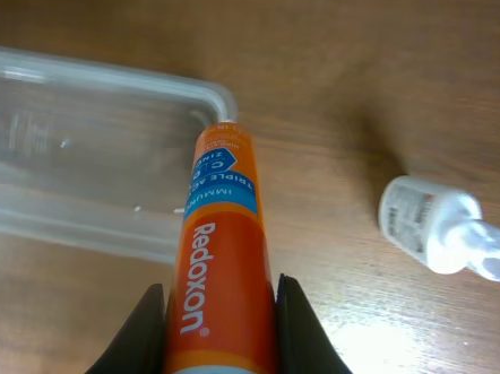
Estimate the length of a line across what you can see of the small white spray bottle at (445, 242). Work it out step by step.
Physical size ≈ 5.9 cm
Endpoints: (428, 268), (476, 200)
Apparent size = √((476 - 428)² + (268 - 200)²) = 83 px
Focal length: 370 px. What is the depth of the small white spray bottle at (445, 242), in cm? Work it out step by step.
Distance from the camera = focal length · physical size / apparent size = 370 · 5.9 / 83 = 26.3 cm
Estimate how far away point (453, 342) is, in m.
0.360
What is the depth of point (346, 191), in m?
0.354
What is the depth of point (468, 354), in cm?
36.0
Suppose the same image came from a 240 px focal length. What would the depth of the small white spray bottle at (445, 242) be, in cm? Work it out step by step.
Distance from the camera = focal length · physical size / apparent size = 240 · 5.9 / 83 = 17.1 cm
